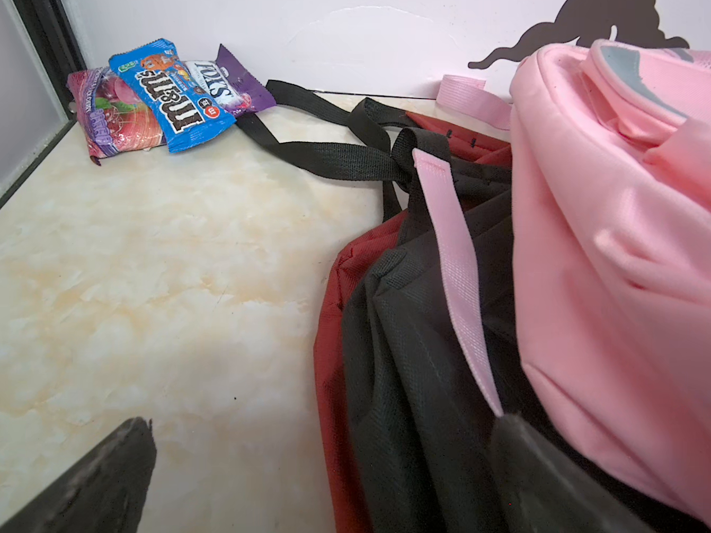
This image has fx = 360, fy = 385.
Please report the left/right offset of the pink strap seen at [459, 271] from the gripper. No need to be exact.
right 62 millimeters

remaining fingertip advance to the pink strap seen at [459, 271]? No need to be exact.
68 millimeters

